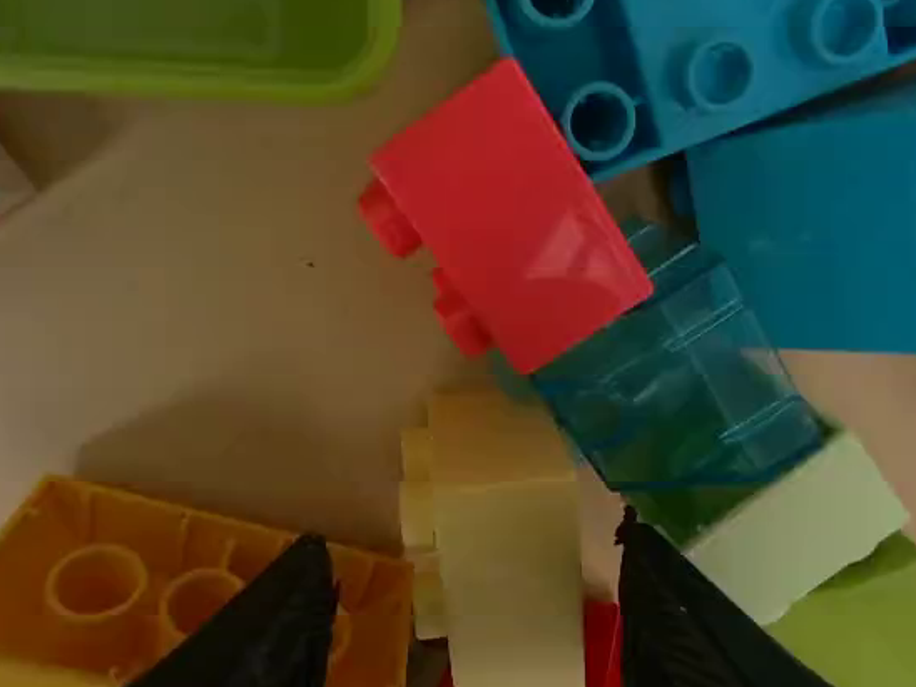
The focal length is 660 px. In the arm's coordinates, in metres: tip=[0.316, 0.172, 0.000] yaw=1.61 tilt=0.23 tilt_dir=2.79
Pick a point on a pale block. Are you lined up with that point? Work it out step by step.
Pale block: pixel (512, 589)
Where the gripper would land: (477, 564)
Gap right in the image ≈ 0.004 m
Gap up in the image ≈ 0.001 m
Image right, in the arm's axes = (cos(yaw), sin(yaw)) = (cos(1.61), sin(1.61)) = (-0.039, 0.999)
Image up, in the arm's axes = (-sin(yaw), cos(yaw)) = (-0.999, -0.039)
Move = gap right * image right + gap up * image up = 0.004 * (-0.039, 0.999) + 0.001 * (-0.999, -0.039) = (-0.001, 0.004) m
Target = tip + move = (0.316, 0.172) + (-0.001, 0.004) = (0.315, 0.176) m
Distance to move = sqrt((-0.001)^2 + 0.004^2) = 0.004 m
Lined up (within 0.02 m)? 0.004 < 0.02, so yes
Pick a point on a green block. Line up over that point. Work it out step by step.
Green block: pixel (794, 529)
Where the gripper would land: (477, 564)
Gap right in the image ≈ 0.043 m
Gap up in the image ≈ 0.007 m
Image right, in the arm's axes = (cos(yaw), sin(yaw)) = (cos(1.61), sin(1.61)) = (-0.039, 0.999)
Image up, in the arm's axes = (-sin(yaw), cos(yaw)) = (-0.999, -0.039)
Move = gap right * image right + gap up * image up = 0.043 * (-0.039, 0.999) + 0.007 * (-0.999, -0.039) = (-0.009, 0.043) m
Target = tip + move = (0.316, 0.172) + (-0.009, 0.043) = (0.307, 0.215) m
Distance to move = sqrt((-0.009)^2 + 0.043^2) = 0.044 m
Lined up to begin with (within 0.02 m)? 0.044 >= 0.02, so no
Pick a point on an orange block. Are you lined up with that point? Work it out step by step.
Orange block: pixel (144, 554)
Where the gripper would land: (477, 564)
Gap right in the image ≈ -0.054 m
Gap up in the image ≈ -0.007 m
Image right, in the arm's axes = (cos(yaw), sin(yaw)) = (cos(1.61), sin(1.61)) = (-0.039, 0.999)
Image up, in the arm's axes = (-sin(yaw), cos(yaw)) = (-0.999, -0.039)
Move = gap right * image right + gap up * image up = -0.054 * (-0.039, 0.999) + (-0.007) * (-0.999, -0.039) = (0.009, -0.054) m
Target = tip + move = (0.316, 0.172) + (0.009, -0.054) = (0.325, 0.118) m
Distance to move = sqrt(0.009^2 + (-0.054)^2) = 0.055 m
Lined up (within 0.02 m)? 0.055 >= 0.02, so no
